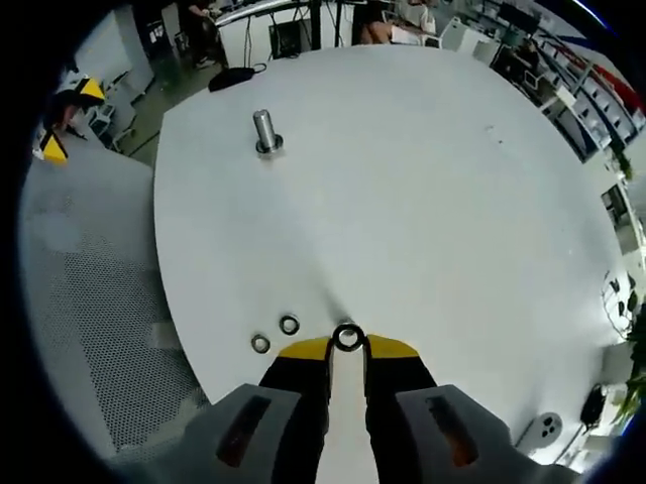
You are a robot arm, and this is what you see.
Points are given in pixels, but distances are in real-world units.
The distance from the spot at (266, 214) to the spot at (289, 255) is 5.4 cm.
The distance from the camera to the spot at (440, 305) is 19.5 cm.
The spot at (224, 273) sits 19.7 cm from the camera.
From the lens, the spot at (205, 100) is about 31.3 cm away.
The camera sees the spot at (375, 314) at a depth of 19.1 cm.
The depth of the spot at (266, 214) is 22.1 cm.
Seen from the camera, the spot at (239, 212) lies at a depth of 22.1 cm.
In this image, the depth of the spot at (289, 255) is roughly 20.7 cm.
